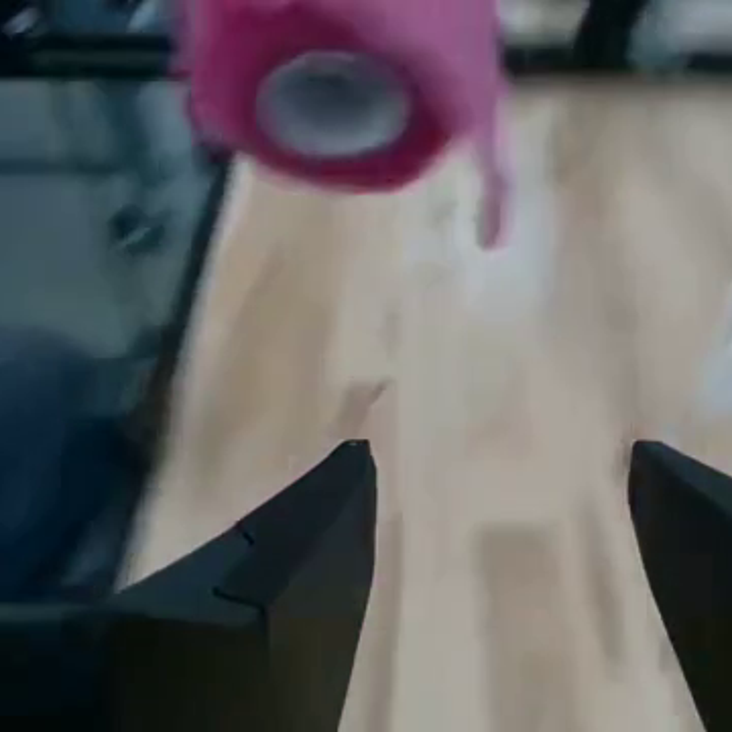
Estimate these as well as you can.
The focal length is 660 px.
Left or right of the claw is the roll @ [340, 84]? Reply in plain English.
Left.
What is the forward (approach-axis) distance from the jaw tips to the roll @ [340, 84]? Reply in plain English.
0.8 inches forward.
To get the roll @ [340, 84] straight ahead of the gripper, up or down in its camera view? Reply in plain English.
Up, in its own frame.
